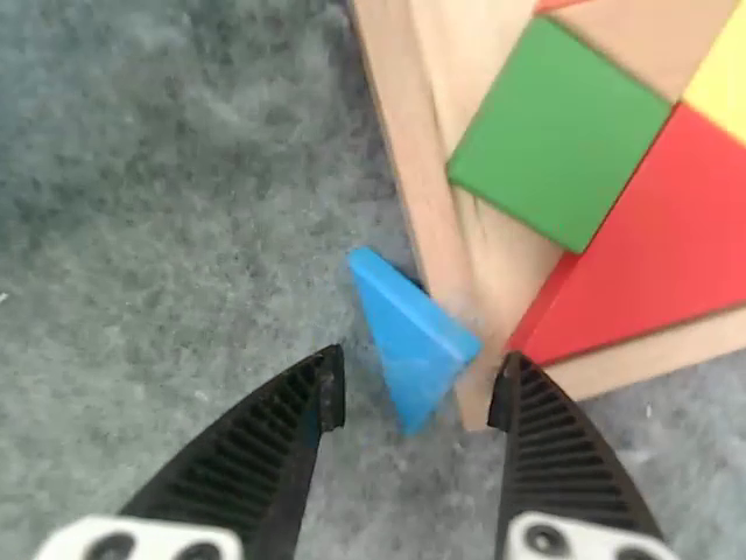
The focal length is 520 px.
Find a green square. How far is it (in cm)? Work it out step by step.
Pixel: (560, 130)
Endpoints: (508, 214), (606, 57)
Size in pixels = √((606 − 508)² + (214 − 57)²) = 185 px
Real size ≈ 4.0 cm
Distance = focal length × real size ÷ size in pixels = 520 × 4.0 ÷ 185 = 11.2 cm
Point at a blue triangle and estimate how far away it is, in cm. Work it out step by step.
Pixel: (403, 322)
Endpoints: (374, 344), (452, 317)
Size in pixels = √((452 − 374)² + (344 − 317)²) = 83 px
Real size ≈ 2.0 cm
Distance = focal length × real size ÷ size in pixels = 520 × 2.0 ÷ 83 = 12.5 cm
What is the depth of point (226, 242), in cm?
12.3
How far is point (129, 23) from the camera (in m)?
0.110
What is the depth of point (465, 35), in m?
0.117
